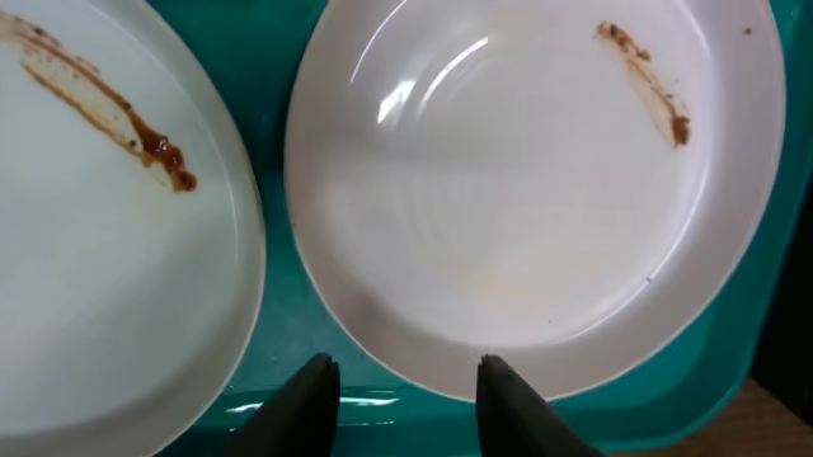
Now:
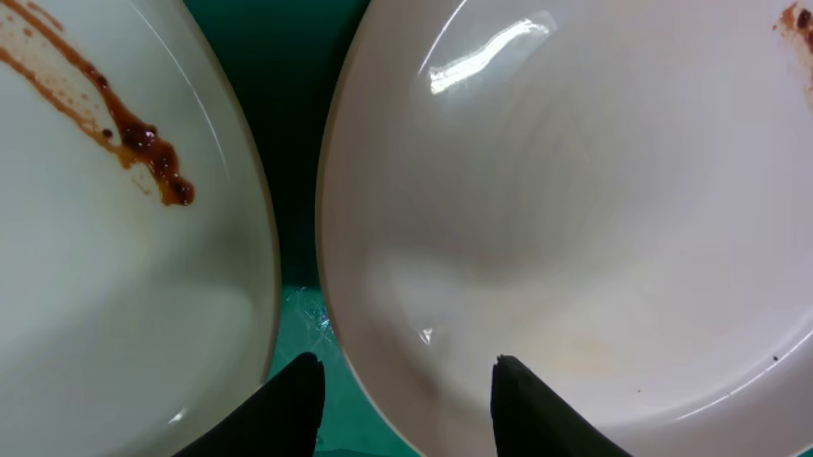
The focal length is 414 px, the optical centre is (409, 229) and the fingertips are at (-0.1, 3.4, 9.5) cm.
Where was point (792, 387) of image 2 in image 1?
[660, 298]
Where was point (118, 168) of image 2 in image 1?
[141, 167]
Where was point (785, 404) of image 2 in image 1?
[656, 310]
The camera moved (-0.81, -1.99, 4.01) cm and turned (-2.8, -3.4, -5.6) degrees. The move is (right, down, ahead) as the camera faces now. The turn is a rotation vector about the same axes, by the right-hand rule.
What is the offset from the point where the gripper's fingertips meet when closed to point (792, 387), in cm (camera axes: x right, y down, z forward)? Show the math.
Match in image 1: (660, 298)
Lens distortion: small
Corrected for the turn = (660, 298) rotated by (2.8, 3.4, 5.6) degrees = (685, 306)
Parallax in x = 685 - 792 = -107 px
Pixels from centre = 685 - 409 = 276 px
Depth = (focal length · move right - pixels from centre · move ahead) / parallax = (414 · (-0.81) - 276 · 4.01) / (-107) = (-335.34 - 1106.76) / (-107) = -1442.1 / (-107) = 13.5 cm
Right of the camera = (x - centre x) · depth / focal length = (792 - 409) · 13.5 / 414 = 12.5 cm
Down from the camera = (y - centre y) · depth / focal length = (387 - 229) · 13.5 / 414 = 5.2 cm
From the fingertips = (right, down, depth) - fingertips = (12.5, 5.2, 13.5) - (-0.1, 3.4, 9.5) = (12.6, 1.8, 4.0) cm
Between the fingers? no
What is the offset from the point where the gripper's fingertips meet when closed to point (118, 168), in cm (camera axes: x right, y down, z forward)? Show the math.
Match in image 1: (141, 167)
Lens distortion: small
Corrected for the turn = (141, 167) rotated by (2.8, 3.4, 5.6) degrees = (180, 125)
Parallax in x = 180 - 118 = 62 px
Pixels from centre = 180 - 409 = -229 px
Depth = (focal length · move right - pixels from centre · move ahead) / parallax = (414 · (-0.81) - (-229) · 4.01) / 62 = (-335.34 - (-918.29)) / 62 = 582.95 / 62 = 9.4 cm
Right of the camera = (x - centre x) · depth / focal length = (118 - 409) · 9.4 / 414 = -6.6 cm
Down from the camera = (y - centre y) · depth / focal length = (168 - 229) · 9.4 / 414 = -1.4 cm
From the fingertips = (right, down, depth) - fingertips = (-6.6, -1.4, 9.4) - (-0.1, 3.4, 9.5) = (-6.5, -4.8, -0.1) cm
Between the fingers? no
